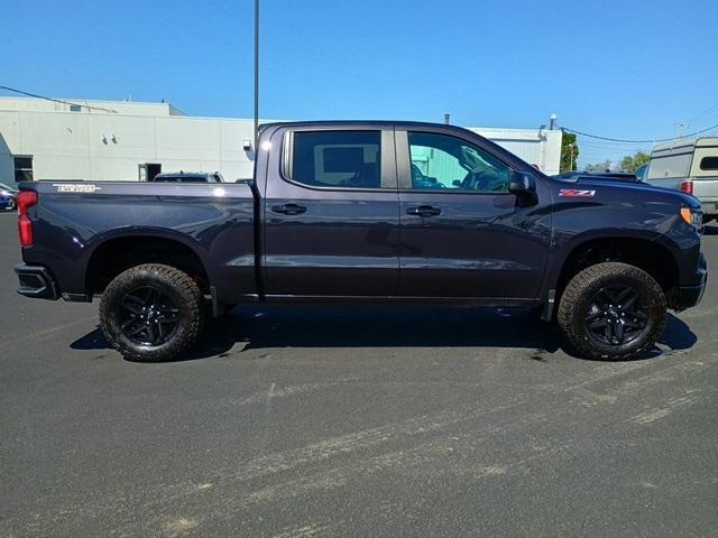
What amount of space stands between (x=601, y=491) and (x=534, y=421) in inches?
31.1

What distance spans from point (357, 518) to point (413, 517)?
0.86 feet

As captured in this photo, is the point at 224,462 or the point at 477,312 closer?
the point at 224,462

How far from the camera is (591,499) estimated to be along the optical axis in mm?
2699

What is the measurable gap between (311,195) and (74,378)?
2.38 m

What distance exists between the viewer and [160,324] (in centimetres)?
471

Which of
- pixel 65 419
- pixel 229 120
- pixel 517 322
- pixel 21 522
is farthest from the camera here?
pixel 229 120

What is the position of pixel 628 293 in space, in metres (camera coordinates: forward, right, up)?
(4.63, 2.29, -0.20)

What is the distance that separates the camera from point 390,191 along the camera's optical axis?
4477 mm

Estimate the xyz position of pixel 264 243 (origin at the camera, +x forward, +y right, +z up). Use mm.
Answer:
(4527, -785, 209)

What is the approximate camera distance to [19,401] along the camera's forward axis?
12.7 feet

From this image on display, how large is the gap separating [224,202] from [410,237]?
1.54 m

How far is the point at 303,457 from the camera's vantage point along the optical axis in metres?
3.10

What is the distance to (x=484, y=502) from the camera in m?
2.67

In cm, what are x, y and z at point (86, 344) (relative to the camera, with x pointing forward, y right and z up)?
(521, -260, -72)

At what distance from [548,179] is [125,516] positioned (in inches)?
150

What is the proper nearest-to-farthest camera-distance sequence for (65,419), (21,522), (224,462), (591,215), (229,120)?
(21,522) → (224,462) → (65,419) → (591,215) → (229,120)

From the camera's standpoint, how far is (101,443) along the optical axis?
129 inches

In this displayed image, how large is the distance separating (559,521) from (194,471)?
1.86 meters

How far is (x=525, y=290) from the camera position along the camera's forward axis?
4613mm

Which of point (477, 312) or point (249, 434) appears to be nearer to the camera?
point (249, 434)

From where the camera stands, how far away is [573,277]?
468 centimetres

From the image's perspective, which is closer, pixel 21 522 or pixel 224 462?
pixel 21 522
